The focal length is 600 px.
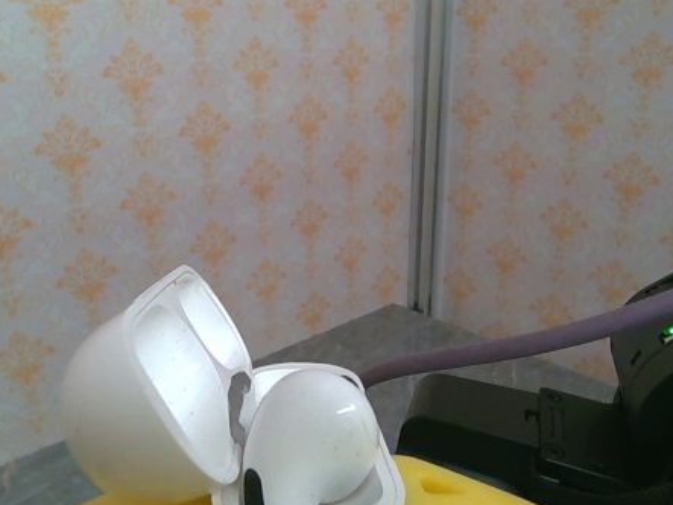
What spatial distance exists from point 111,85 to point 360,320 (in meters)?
0.46

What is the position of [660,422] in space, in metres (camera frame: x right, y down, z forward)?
(0.099, 0.052, 0.186)

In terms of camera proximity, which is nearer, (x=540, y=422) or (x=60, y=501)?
(x=540, y=422)

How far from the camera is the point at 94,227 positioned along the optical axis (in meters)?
0.56

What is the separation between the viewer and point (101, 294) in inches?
22.63

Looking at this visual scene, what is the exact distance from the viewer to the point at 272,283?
2.392 feet

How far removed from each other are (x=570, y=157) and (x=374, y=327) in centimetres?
32.6

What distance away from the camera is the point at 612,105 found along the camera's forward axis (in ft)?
2.22

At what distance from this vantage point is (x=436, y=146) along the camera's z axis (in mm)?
835

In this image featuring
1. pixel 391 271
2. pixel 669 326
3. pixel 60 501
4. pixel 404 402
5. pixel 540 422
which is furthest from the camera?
pixel 391 271

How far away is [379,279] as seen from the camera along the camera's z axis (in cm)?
86.8

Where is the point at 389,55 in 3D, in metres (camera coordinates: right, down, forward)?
(0.068, -0.254, 0.782)

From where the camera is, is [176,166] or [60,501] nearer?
[60,501]

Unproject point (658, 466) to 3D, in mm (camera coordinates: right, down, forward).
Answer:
(101, 67, 191)

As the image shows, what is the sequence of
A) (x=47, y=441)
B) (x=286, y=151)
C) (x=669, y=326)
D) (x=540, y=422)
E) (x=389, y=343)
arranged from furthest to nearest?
(x=389, y=343) → (x=286, y=151) → (x=47, y=441) → (x=540, y=422) → (x=669, y=326)

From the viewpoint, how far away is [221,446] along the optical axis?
0.06m

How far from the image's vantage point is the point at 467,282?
34.36 inches

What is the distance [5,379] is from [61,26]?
317mm

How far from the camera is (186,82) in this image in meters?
0.59

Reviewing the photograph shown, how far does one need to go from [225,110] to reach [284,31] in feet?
0.38

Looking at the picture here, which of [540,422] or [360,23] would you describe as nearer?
[540,422]

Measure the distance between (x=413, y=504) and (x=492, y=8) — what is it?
0.78m

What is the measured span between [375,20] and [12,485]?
647 millimetres
